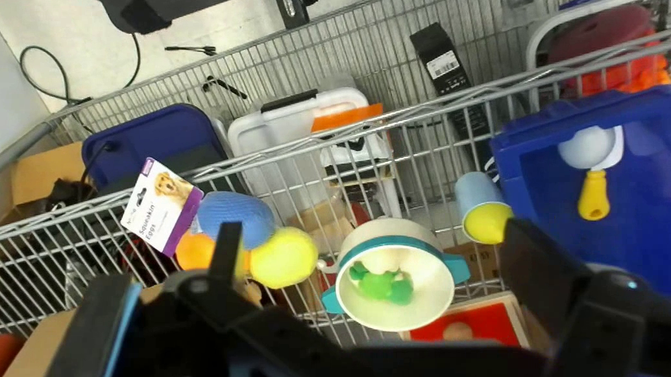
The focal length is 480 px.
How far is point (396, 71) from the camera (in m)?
1.054
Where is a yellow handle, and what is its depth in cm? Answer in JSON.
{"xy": [593, 193], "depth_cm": 45.8}
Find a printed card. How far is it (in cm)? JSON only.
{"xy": [163, 206], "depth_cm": 53.8}
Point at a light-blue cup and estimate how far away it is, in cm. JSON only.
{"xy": [478, 199], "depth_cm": 44.1}
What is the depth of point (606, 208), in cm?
46.2
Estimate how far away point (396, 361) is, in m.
0.090
